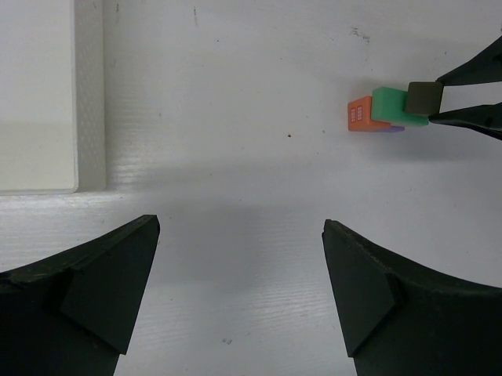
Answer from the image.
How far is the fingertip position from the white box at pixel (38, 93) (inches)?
about 7.8 in
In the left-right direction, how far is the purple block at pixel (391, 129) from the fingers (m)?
right by 0.152 m
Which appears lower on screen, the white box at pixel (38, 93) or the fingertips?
the fingertips
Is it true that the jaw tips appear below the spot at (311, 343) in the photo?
no
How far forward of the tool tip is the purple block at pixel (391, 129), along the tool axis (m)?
about 0.175 m
